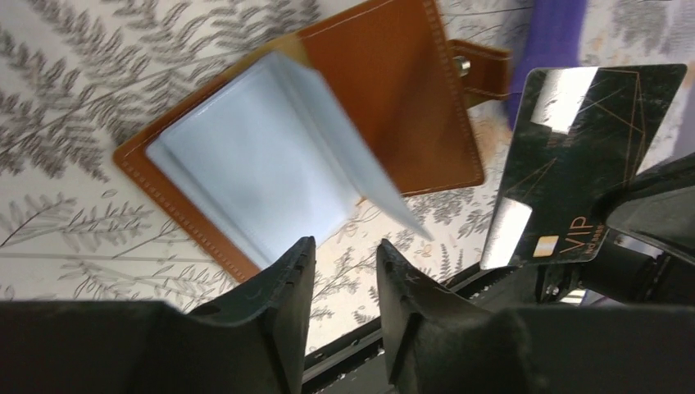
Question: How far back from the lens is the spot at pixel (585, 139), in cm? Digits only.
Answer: 12.2

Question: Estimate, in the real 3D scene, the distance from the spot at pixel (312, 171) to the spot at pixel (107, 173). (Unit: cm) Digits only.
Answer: 9.1

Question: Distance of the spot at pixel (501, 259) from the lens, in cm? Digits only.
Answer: 15.1

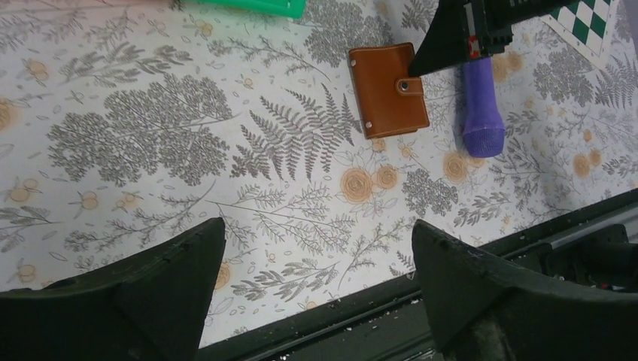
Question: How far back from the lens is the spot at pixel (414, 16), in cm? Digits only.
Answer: 41.7

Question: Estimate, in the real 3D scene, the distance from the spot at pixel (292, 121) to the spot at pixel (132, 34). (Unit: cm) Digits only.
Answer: 16.7

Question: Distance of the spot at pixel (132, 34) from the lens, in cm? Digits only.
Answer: 29.5

